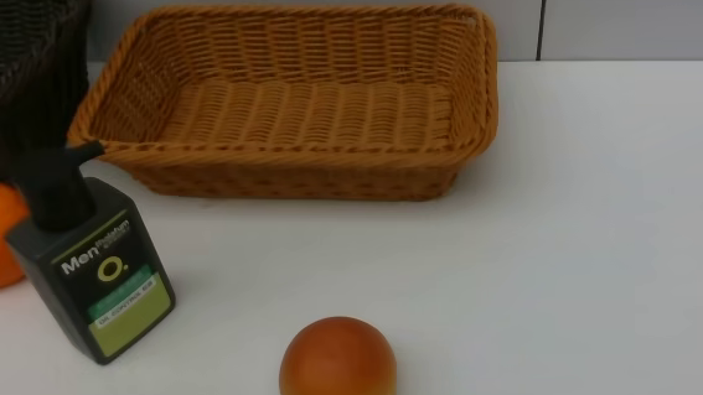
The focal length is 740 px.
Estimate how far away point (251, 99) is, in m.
0.652
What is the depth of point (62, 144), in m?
0.628
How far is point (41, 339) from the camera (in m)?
0.487
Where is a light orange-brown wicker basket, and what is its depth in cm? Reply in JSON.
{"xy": [216, 100], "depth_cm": 65.3}
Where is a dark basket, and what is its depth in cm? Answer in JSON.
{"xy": [45, 1], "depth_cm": 66.2}
